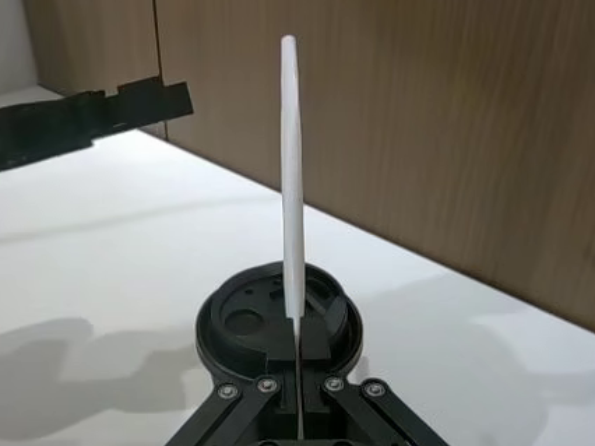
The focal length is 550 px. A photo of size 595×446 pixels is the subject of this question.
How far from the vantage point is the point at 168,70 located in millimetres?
663

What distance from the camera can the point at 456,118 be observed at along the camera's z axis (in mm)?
445

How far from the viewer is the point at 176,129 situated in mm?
702

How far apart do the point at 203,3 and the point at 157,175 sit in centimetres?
19.7

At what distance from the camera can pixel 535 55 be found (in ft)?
1.269

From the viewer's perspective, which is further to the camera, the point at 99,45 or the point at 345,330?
the point at 99,45

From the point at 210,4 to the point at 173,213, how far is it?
0.224 meters

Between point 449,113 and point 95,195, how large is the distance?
1.229 ft

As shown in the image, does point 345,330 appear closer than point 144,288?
Yes

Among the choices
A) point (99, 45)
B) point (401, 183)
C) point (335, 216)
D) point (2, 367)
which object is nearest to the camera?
point (2, 367)

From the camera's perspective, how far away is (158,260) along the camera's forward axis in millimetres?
500

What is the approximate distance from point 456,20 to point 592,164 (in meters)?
0.142

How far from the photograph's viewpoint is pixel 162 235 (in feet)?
1.745

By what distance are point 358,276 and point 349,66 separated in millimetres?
187

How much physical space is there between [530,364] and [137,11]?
0.569m

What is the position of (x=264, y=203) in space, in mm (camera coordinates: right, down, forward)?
(-36, -21, 591)

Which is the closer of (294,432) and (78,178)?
(294,432)

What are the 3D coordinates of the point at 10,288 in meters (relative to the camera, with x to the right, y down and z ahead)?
(-0.248, 0.057, 0.458)

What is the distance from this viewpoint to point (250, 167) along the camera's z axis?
2.093 ft

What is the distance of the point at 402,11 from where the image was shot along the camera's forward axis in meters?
0.436

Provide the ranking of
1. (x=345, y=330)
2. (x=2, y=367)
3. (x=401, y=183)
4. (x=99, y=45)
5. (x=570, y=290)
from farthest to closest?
(x=99, y=45)
(x=401, y=183)
(x=570, y=290)
(x=2, y=367)
(x=345, y=330)

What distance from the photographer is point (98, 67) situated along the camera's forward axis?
770mm

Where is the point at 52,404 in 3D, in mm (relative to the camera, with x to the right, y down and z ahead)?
(-167, 124, 364)
